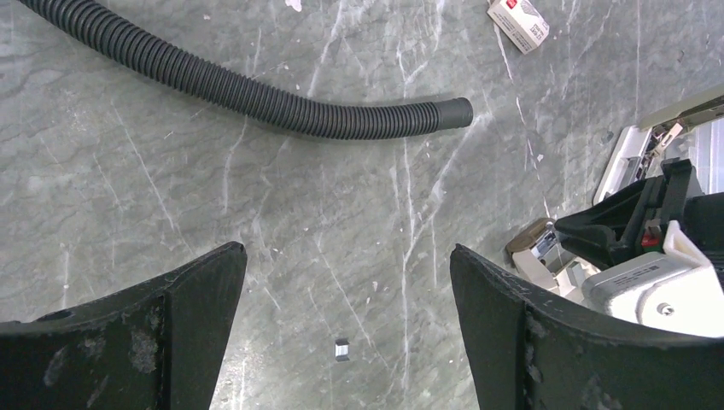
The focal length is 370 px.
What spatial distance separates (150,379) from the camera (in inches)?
3.28

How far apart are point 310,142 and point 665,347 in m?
0.252

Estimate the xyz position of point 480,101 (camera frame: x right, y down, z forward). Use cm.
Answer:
(10.8, -9.6, 33.1)

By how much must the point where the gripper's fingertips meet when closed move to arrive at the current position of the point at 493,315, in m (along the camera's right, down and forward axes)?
(0.042, 0.012, -0.049)

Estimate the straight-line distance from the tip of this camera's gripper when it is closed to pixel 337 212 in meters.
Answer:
0.136

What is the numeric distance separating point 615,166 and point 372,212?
277 millimetres

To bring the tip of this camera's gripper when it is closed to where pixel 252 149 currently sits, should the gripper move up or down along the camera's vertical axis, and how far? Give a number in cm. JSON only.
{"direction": "up", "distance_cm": 5.9}

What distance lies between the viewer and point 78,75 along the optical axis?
0.737ft

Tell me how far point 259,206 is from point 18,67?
159mm

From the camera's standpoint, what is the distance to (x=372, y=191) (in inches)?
11.58

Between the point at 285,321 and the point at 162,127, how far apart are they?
0.519 feet

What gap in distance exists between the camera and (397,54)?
0.989 ft

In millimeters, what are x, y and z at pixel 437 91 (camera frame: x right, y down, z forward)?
(66, -99, 315)

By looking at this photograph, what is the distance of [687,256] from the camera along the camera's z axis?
16.3 centimetres

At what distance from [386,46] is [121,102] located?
19.6 centimetres

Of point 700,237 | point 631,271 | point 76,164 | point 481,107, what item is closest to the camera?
point 631,271

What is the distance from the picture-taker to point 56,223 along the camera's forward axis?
22.1cm

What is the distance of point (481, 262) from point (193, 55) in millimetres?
234

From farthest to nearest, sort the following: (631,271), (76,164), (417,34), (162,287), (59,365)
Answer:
(417,34)
(76,164)
(631,271)
(162,287)
(59,365)

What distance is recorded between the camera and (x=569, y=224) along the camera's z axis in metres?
0.303

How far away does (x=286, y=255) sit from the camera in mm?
270

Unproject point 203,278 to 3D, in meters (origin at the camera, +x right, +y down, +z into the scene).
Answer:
(-0.047, 0.021, 0.111)

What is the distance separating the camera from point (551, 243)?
13.66 inches

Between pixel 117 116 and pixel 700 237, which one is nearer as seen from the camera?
pixel 700 237

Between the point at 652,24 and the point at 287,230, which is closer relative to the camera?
the point at 287,230

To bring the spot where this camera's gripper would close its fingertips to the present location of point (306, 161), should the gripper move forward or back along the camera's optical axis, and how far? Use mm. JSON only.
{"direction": "forward", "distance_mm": 126}

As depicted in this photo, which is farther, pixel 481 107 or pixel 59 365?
pixel 481 107
